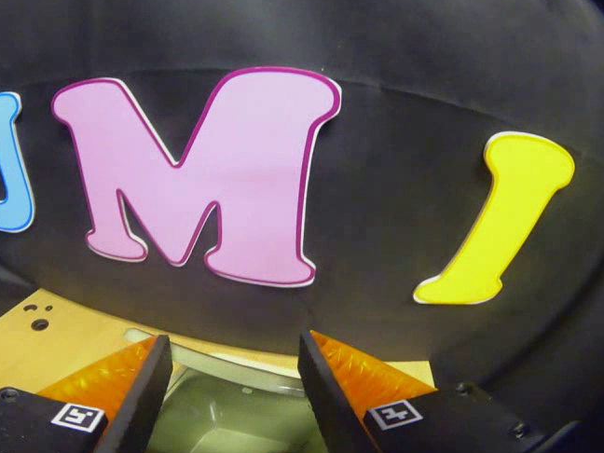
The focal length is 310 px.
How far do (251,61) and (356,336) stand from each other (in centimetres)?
48.6

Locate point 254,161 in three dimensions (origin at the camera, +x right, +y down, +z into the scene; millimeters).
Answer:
(-47, -76, 300)

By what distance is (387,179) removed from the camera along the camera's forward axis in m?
0.307

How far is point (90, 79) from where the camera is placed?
243 millimetres

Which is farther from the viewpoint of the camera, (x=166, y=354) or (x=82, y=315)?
(x=82, y=315)

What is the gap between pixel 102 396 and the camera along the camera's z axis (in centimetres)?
7.1

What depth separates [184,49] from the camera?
236 mm

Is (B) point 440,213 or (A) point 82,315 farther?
(A) point 82,315

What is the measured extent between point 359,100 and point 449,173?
0.132 meters

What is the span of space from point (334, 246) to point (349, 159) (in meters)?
0.122

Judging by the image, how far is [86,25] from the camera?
0.204m

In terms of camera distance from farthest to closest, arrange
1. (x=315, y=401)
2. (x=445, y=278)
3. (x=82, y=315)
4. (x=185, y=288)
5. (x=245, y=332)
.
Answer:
(x=82, y=315) > (x=245, y=332) > (x=185, y=288) > (x=445, y=278) > (x=315, y=401)

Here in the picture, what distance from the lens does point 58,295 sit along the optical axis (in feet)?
2.046

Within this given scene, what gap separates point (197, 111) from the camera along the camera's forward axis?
272 mm

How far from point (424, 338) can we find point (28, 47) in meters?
0.825

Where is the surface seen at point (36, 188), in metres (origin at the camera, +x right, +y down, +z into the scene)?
(-0.411, -0.065, 0.332)

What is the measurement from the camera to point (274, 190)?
1.044 feet

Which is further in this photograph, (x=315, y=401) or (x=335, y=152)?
(x=335, y=152)

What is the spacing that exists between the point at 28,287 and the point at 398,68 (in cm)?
103.3

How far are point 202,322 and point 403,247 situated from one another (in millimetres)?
388

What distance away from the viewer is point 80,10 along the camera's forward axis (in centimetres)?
19.0

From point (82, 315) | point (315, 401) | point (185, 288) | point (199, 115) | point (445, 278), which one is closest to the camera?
point (315, 401)

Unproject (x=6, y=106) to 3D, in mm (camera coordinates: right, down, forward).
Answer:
(-419, -204, 241)
